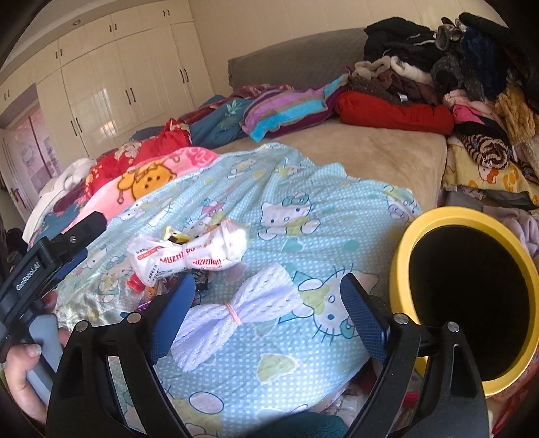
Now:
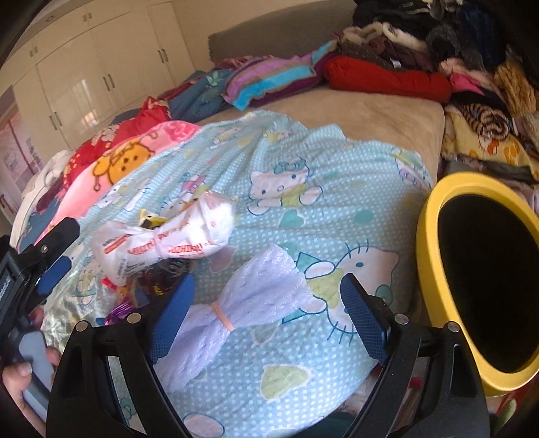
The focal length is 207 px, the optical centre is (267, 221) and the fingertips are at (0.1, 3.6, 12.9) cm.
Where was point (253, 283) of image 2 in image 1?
[258, 290]
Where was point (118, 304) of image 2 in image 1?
[145, 301]
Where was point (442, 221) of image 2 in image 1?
[419, 250]
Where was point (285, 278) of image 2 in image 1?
[283, 288]
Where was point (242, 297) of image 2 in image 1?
[249, 299]
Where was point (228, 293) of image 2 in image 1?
[239, 296]
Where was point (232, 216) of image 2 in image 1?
[246, 239]
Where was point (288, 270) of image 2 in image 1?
[285, 282]
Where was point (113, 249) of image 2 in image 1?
[145, 257]
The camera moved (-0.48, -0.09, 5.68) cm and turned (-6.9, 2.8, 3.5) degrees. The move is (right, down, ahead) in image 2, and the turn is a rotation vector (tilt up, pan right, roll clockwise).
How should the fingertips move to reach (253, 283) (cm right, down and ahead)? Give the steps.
Same point in image 1: (258, 290)
Lens distortion: small
Without the rotation = (258, 290) rotated by (6.9, -2.8, -3.5) degrees = (252, 264)
Disparity in y = 264 - 283 = -19 px
Pixels from centre = 264 - 221 = 43 px
Depth = (focal length × move down - pixels from centre × move ahead) / disparity = (207 × (-0.09) - 43 × 5.68) / (-19) = (-18.63 - 244.24) / (-19) = -262.87 / (-19) = 13.8 cm
Right of the camera ≈ -1.0 cm
Down from the camera ≈ 4.3 cm
From the fingertips = (right, down, depth) - fingertips = (-1.0, 4.3, 13.8) - (0.1, 3.6, 12.9) = (-1.1, 0.7, 0.9) cm
Between the fingers? maybe
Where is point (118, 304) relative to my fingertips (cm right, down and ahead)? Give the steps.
Same point in image 1: (145, 301)
Lens distortion: too large to triangulate
Depth by eye ≈ 15.4 cm
Right of the camera ≈ -14.8 cm
Down from the camera ≈ 8.2 cm
From the fingertips = (right, down, depth) - fingertips = (-14.8, 8.2, 15.4) - (0.1, 3.6, 12.9) = (-14.9, 4.6, 2.5) cm
Between the fingers? no
